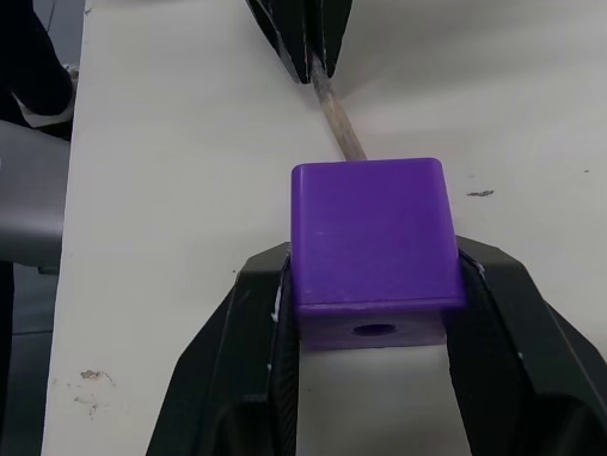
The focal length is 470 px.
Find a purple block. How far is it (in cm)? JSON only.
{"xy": [373, 217], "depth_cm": 8.3}
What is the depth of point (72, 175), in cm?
12.0
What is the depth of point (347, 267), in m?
0.079
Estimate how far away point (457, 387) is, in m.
0.082
